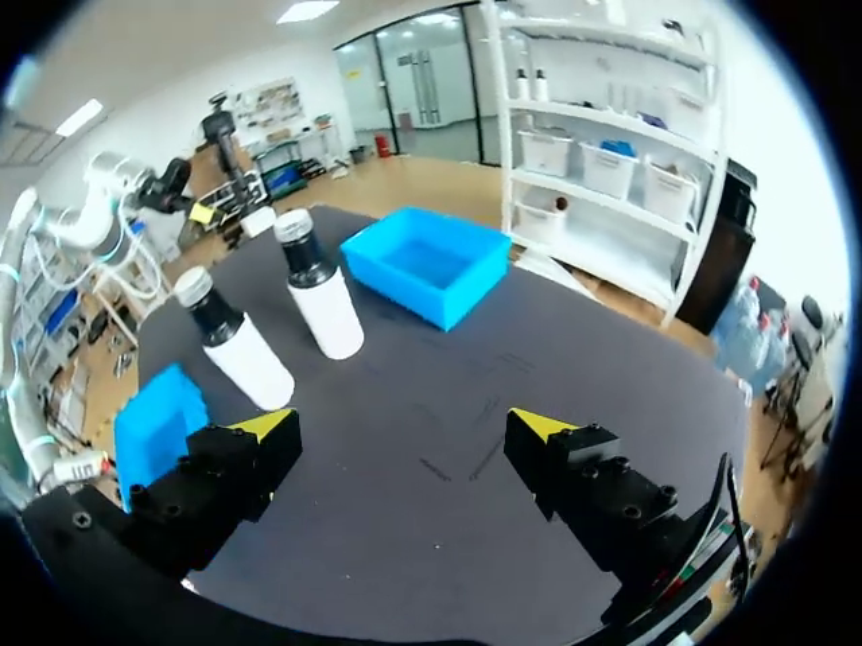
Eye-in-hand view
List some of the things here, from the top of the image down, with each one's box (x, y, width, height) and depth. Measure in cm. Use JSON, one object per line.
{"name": "white bottle", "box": [535, 69, 15, 33], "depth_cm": 101.6}
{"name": "white bottle", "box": [516, 69, 15, 31], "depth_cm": 102.7}
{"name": "white storage basket", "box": [519, 131, 53, 45], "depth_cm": 117.8}
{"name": "red fire extinguisher", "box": [374, 133, 18, 26], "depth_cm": 381.4}
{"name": "cardboard box", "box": [189, 137, 64, 61], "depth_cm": 260.7}
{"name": "white storage basket", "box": [579, 143, 61, 56], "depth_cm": 95.0}
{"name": "white metal shelf", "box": [510, 168, 186, 76], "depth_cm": 115.8}
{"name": "white storage basket", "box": [519, 205, 47, 40], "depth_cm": 144.6}
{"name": "blue plastic bin", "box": [341, 207, 169, 124], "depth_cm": 49.5}
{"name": "white bottle", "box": [273, 209, 91, 152], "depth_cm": 29.1}
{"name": "white metal shelf", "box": [509, 223, 166, 87], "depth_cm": 139.7}
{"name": "white bottle", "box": [174, 266, 121, 144], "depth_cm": 23.9}

